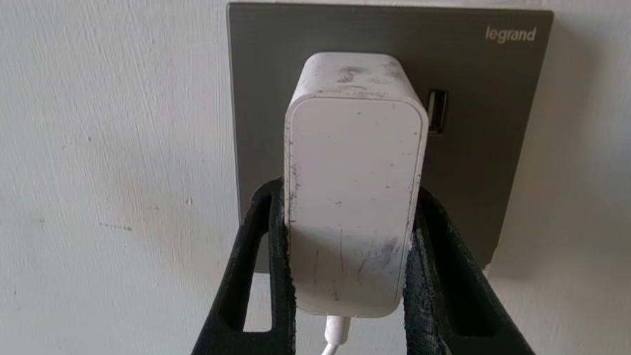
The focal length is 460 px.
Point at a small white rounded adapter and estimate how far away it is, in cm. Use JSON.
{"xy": [354, 180], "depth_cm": 10.5}
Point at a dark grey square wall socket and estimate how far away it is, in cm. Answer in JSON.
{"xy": [486, 131], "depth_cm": 14.2}
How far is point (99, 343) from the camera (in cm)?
21.5
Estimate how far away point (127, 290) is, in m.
0.199
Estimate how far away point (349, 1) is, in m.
0.136
